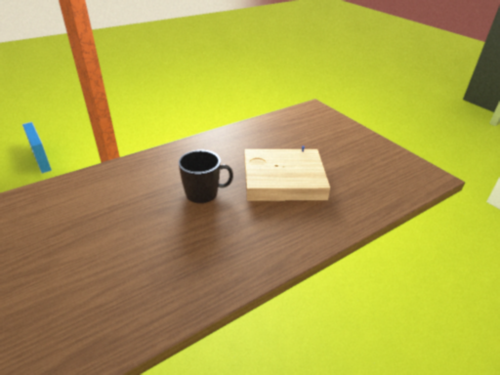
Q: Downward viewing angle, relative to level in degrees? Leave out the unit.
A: 38
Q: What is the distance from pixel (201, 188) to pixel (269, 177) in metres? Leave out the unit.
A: 0.16
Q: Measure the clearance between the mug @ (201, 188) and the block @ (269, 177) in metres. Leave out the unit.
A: 0.03
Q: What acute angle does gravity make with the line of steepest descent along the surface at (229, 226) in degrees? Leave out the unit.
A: 90
